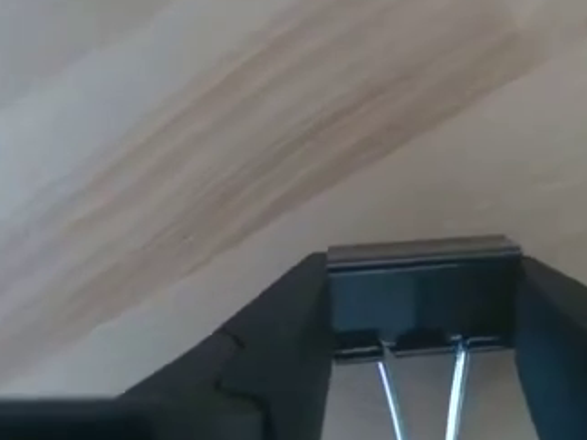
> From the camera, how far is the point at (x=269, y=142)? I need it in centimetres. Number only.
11.0
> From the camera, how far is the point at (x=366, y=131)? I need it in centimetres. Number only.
10.7
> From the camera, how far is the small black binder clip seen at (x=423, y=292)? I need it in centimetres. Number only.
9.5
